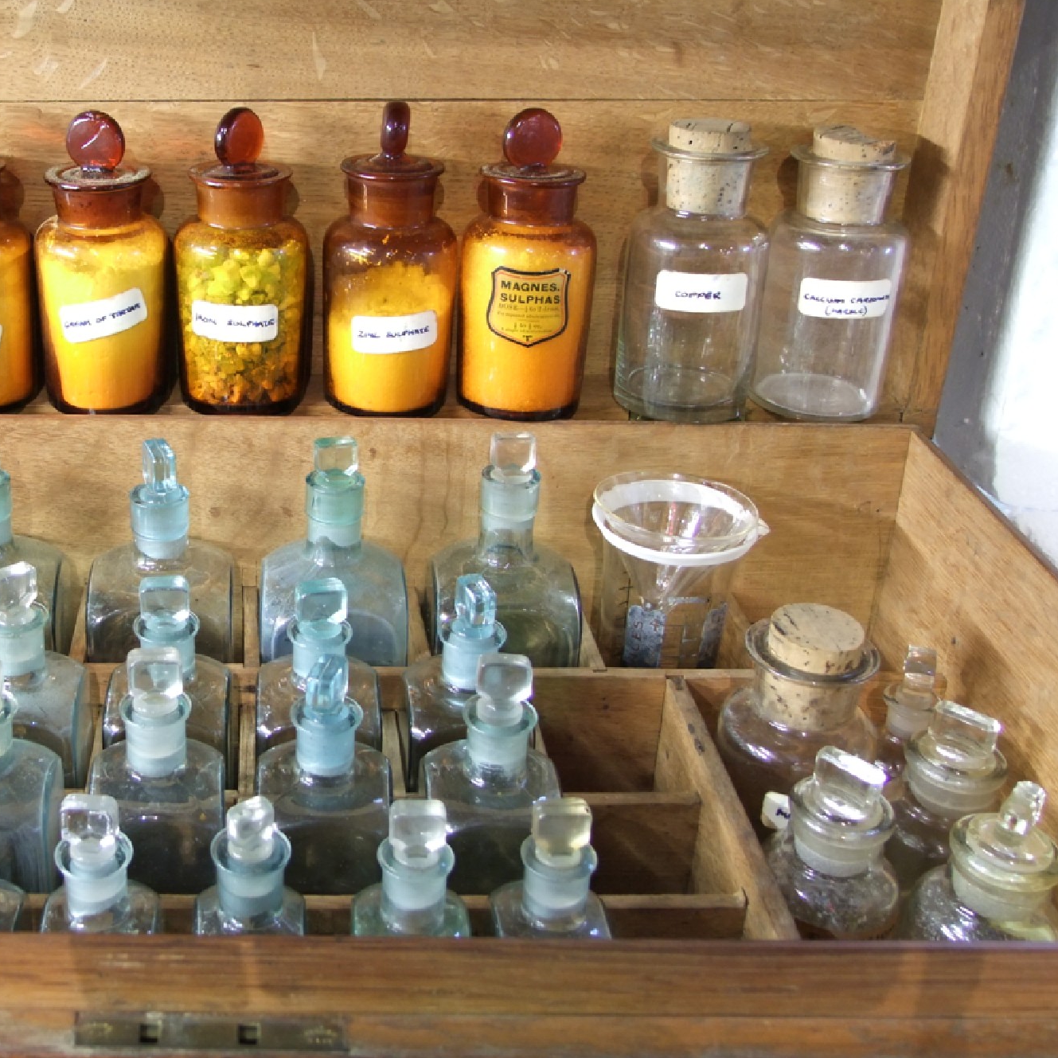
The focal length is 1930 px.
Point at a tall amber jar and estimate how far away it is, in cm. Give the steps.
Position in the image: (388, 280)
Edges: (384, 411), (395, 101)
Span in pixels = √((395 − 384)² + (411 − 101)²) = 310 px
Actual span ≈ 15.3 cm
Depth = focal length × actual span ÷ span in pixels = 1930 × 15.3 ÷ 310 = 95.3 cm
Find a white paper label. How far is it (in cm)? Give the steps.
Position in the image: (845, 298)
Edges: (801, 298), (890, 297)
Span in pixels = √((890 − 801)² + (298 − 297)²) = 89 px
Actual span ≈ 4.4 cm
Depth = focal length × actual span ÷ span in pixels = 1930 × 4.4 ÷ 89 = 95.4 cm
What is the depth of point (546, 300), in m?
0.94
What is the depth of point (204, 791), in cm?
78.8
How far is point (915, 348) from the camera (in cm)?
98.9
